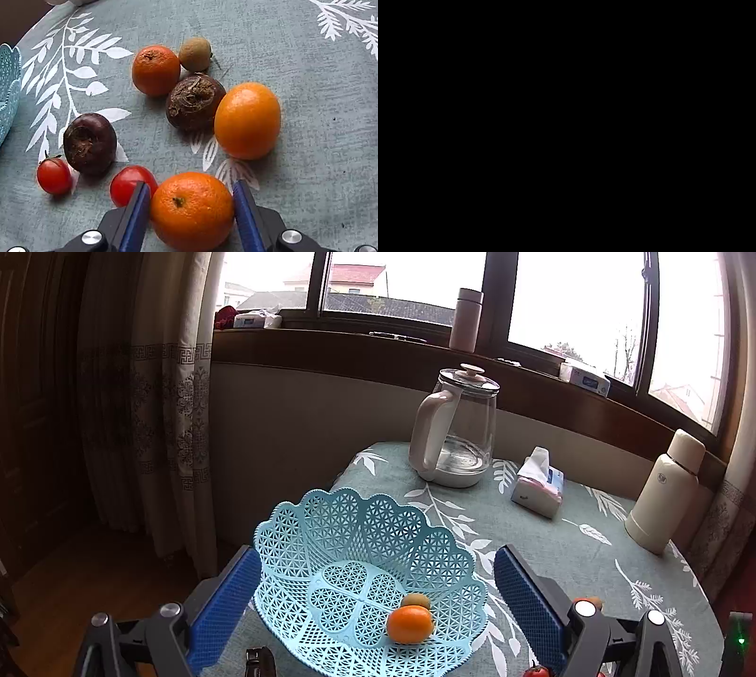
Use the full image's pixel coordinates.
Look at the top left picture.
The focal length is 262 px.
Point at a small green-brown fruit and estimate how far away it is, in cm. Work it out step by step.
Position in the image: (195, 54)
Edge pixels: (178, 56), (212, 53)
Size in the image = √((212 − 178)² + (56 − 53)²) = 34 px
Real size ≈ 2.7 cm
Depth = focal length × real size ÷ size in the image = 262 × 2.7 ÷ 34 = 20.8 cm
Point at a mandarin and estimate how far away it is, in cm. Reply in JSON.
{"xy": [156, 70], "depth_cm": 18.7}
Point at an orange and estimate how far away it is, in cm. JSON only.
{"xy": [192, 212], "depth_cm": 10.5}
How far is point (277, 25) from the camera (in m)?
0.215
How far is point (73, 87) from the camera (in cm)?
25.7
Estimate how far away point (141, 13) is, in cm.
29.6
